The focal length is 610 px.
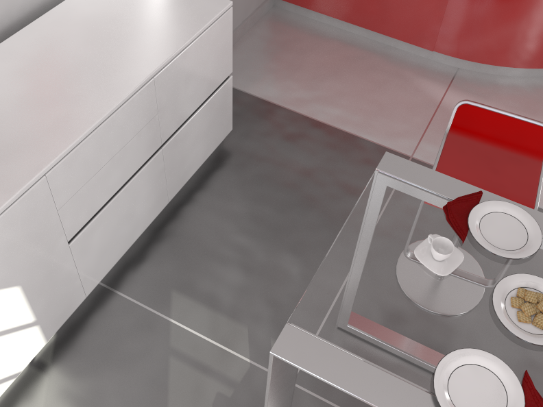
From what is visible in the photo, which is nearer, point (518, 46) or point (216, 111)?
point (216, 111)

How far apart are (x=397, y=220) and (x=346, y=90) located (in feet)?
6.80

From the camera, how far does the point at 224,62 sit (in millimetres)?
2874

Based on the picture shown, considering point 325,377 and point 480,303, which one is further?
point 480,303

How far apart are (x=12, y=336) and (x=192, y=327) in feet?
2.36

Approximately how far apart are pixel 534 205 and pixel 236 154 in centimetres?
163

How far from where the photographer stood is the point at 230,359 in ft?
8.36

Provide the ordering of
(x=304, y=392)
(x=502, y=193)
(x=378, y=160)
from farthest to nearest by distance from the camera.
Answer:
(x=378, y=160) → (x=304, y=392) → (x=502, y=193)

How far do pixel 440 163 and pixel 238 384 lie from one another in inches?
46.7

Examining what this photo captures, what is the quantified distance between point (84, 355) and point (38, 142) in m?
0.94

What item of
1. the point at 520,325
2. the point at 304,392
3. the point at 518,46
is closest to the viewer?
the point at 520,325

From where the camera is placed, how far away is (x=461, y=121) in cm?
240

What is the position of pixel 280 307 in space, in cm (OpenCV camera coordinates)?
(4, 46, 271)

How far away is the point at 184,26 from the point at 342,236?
4.30 ft

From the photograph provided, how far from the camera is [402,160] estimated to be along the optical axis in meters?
1.93

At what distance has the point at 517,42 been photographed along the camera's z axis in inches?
144

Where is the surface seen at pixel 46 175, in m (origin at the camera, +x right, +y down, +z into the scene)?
(-0.74, -0.09, 2.02)

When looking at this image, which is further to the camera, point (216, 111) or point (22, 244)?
point (216, 111)

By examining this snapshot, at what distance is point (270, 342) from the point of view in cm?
260

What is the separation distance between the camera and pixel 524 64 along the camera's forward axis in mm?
3770

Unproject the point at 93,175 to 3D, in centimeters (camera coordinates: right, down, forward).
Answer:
(-66, -10, 227)

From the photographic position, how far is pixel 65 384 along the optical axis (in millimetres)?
2449

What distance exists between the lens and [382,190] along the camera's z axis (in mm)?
1844
